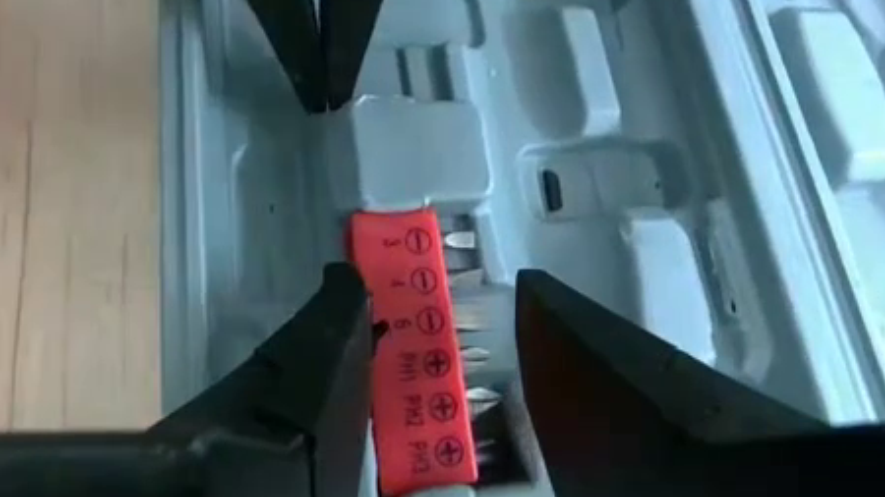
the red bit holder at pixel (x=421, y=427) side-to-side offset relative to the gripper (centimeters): left 0.5
